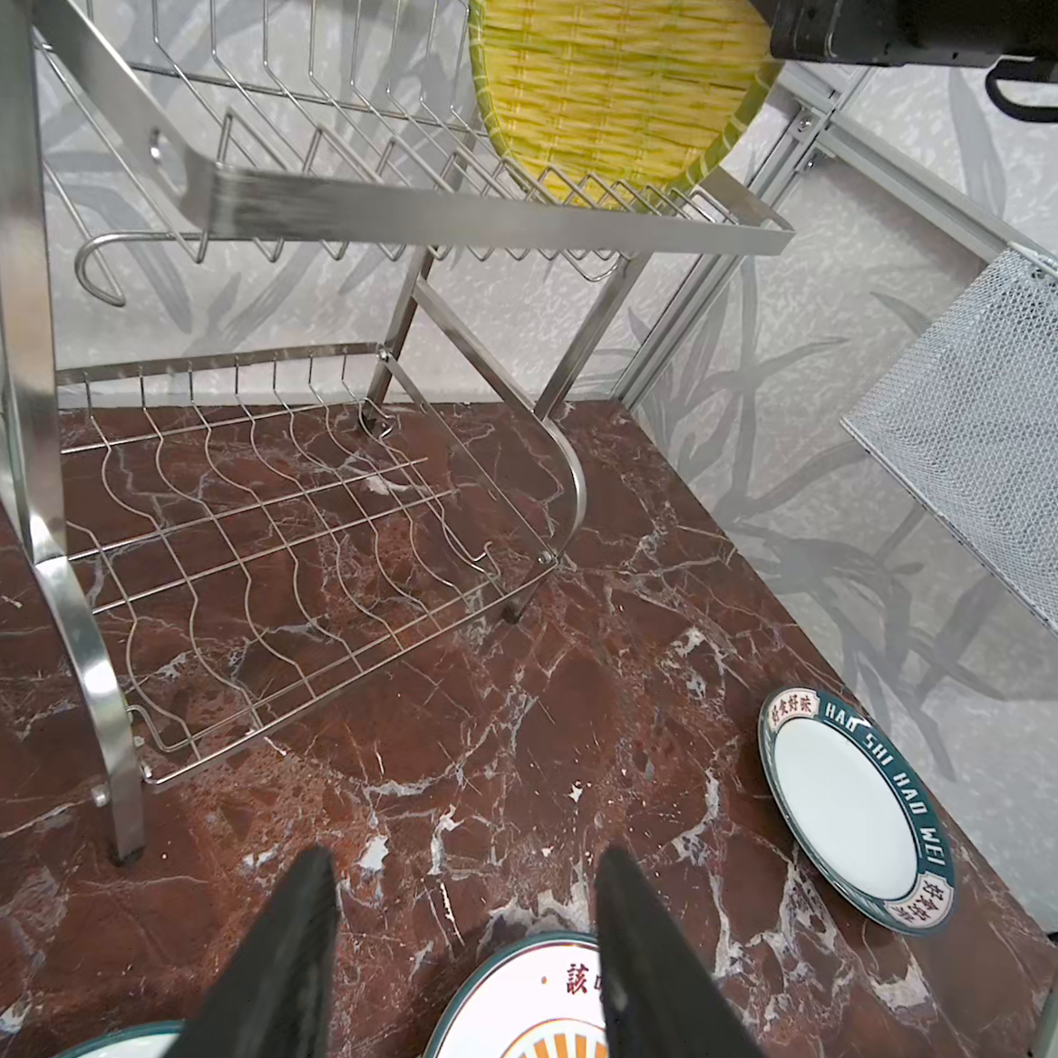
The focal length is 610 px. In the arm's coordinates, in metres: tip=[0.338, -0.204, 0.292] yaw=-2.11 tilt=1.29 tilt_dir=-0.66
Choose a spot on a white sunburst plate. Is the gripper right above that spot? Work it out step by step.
White sunburst plate: at (522, 1024)
Going straight down, the gripper lands: below the image
Offset right in the image ≈ 0.153 m
Offset up in the image ≈ 0.034 m
Image right, in the arm's axes = (cos(yaw), sin(yaw)) = (cos(-2.11), sin(-2.11)) = (-0.513, -0.858)
Image up, in the arm's axes = (-sin(yaw), cos(yaw)) = (0.858, -0.513)
Move = offset right × image right + offset up × image up = 0.153 × (-0.513, -0.858) + 0.034 × (0.858, -0.513) = (-0.049, -0.149) m
New position = tip + move = (0.338, -0.204) + (-0.049, -0.149) = (0.289, -0.353) m
Distance to move = √((-0.049)² + (-0.149)²) = 0.157 m
Lined up (within 0.02 m)? 0.157 ≥ 0.02, so no
